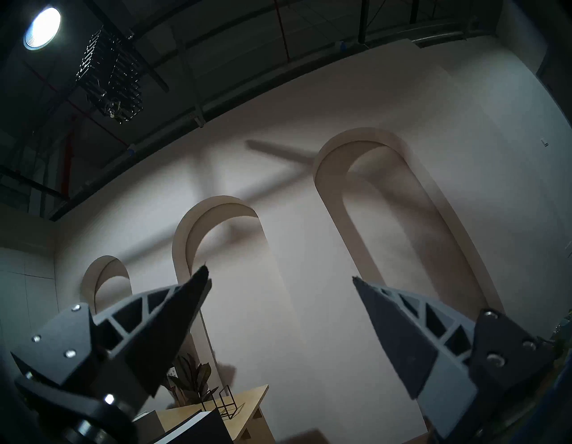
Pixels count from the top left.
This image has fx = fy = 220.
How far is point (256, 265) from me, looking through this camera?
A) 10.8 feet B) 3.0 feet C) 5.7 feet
C
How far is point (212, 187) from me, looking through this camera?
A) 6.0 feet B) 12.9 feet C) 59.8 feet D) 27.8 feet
A
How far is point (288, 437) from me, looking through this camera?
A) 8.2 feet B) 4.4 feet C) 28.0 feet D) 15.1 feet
B
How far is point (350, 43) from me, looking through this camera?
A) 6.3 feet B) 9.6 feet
A
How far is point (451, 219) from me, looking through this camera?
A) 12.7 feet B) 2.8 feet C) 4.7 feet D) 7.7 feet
C
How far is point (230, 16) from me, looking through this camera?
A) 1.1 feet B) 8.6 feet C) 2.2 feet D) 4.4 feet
B
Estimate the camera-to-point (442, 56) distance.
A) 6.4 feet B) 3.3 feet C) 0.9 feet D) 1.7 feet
A
